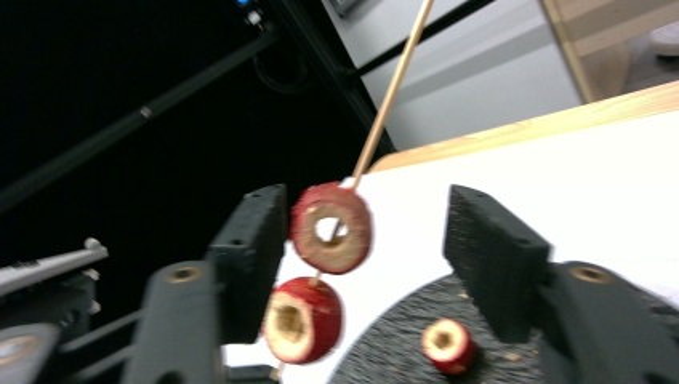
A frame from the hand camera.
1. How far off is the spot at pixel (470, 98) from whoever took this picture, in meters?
Maybe 1.492 m.
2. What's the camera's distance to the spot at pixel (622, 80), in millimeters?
Close to 1481 mm.
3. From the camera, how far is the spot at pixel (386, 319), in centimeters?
The camera is 25.6 cm from the spot at pixel (386, 319).
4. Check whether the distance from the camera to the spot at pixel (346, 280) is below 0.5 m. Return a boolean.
True
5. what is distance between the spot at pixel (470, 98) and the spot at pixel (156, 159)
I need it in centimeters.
Best guess: 125.3 cm.
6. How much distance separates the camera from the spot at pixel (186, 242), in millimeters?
Looks like 1174 mm.
